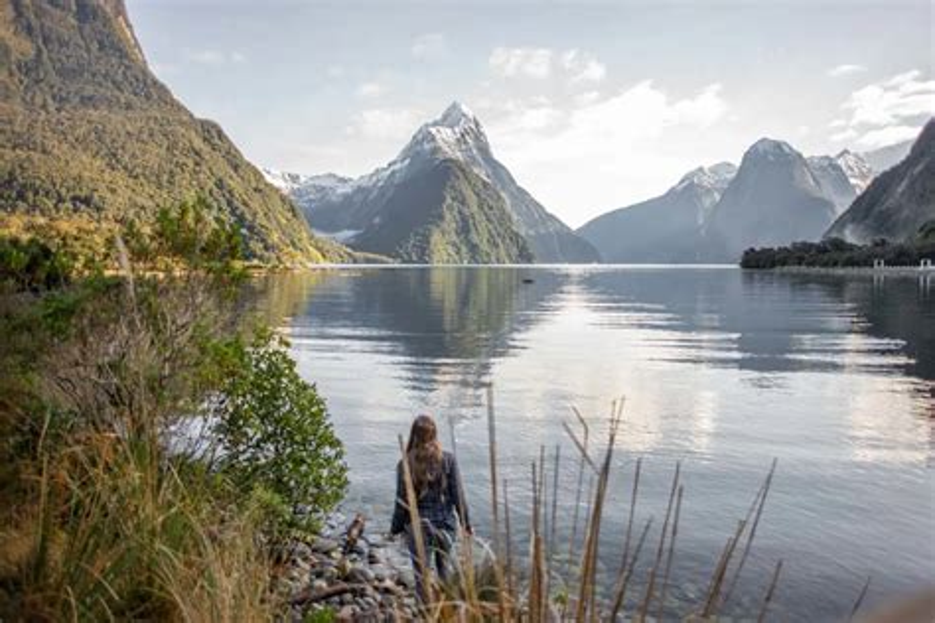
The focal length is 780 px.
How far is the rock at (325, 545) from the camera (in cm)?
968.0
